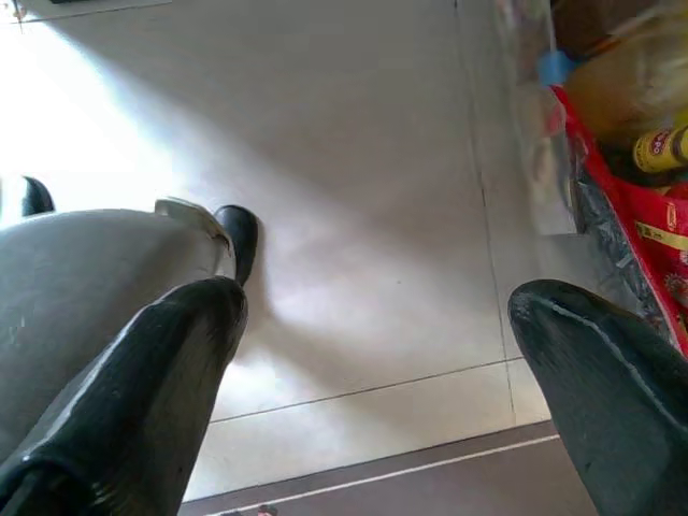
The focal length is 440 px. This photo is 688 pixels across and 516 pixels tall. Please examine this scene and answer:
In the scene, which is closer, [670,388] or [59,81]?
[670,388]

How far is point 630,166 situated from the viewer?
373 mm

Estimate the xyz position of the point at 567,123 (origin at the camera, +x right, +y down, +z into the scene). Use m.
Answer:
(0.203, -0.119, 0.390)

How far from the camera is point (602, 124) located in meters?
0.38

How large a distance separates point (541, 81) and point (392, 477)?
0.60m

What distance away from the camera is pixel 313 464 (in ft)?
2.25

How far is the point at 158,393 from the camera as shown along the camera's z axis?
0.06 metres

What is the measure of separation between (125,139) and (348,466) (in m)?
0.59

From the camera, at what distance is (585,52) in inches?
14.84

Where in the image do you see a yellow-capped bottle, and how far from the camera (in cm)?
(662, 149), 34.1 cm

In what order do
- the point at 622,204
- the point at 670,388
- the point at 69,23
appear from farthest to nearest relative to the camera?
the point at 69,23 → the point at 622,204 → the point at 670,388

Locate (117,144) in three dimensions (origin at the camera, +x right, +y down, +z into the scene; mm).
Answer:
(-307, -147, 579)

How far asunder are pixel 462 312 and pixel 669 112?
0.40m

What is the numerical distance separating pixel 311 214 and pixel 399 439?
38.6cm

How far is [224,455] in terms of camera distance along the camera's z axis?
26.36 inches

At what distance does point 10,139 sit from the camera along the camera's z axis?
568 millimetres

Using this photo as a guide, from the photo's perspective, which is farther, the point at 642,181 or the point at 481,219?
the point at 481,219

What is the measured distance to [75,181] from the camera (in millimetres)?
583
